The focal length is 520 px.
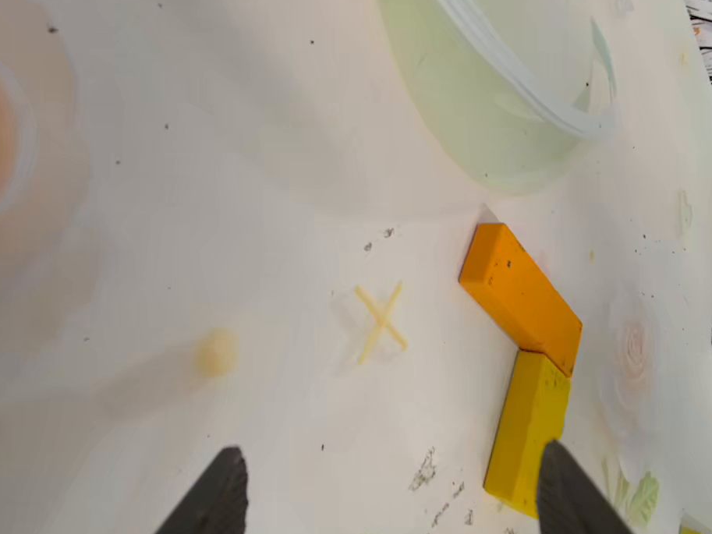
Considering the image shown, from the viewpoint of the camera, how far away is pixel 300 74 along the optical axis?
164 mm

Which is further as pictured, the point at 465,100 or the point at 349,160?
the point at 465,100

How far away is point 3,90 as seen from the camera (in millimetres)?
115

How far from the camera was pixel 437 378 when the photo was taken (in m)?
0.21

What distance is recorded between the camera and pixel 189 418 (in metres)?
0.15

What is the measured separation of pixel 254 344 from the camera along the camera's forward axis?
6.25 inches

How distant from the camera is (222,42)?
146 millimetres

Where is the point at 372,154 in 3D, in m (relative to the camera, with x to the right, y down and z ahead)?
(0.006, -0.039, 0.186)

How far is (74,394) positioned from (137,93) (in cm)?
6.8

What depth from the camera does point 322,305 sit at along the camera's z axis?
17.5 centimetres

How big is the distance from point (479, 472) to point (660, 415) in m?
0.22

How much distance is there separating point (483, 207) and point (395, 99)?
68 millimetres

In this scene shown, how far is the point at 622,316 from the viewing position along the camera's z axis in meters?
0.34

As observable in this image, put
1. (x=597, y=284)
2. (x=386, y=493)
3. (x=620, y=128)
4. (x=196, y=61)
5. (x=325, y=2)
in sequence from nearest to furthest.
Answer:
1. (x=196, y=61)
2. (x=325, y=2)
3. (x=386, y=493)
4. (x=597, y=284)
5. (x=620, y=128)

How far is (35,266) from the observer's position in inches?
4.80

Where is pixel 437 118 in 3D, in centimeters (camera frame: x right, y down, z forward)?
(3.4, -5.9, 21.0)

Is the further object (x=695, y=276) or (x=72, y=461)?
(x=695, y=276)

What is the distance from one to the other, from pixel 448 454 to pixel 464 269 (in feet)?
0.23

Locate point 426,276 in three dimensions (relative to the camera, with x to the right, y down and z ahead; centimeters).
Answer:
(2.8, 0.2, 20.8)

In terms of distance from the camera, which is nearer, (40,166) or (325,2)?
(40,166)

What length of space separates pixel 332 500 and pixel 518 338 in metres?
0.11

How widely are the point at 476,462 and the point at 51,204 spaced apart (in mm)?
185

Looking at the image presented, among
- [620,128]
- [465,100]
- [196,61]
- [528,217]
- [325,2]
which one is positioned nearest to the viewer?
[196,61]
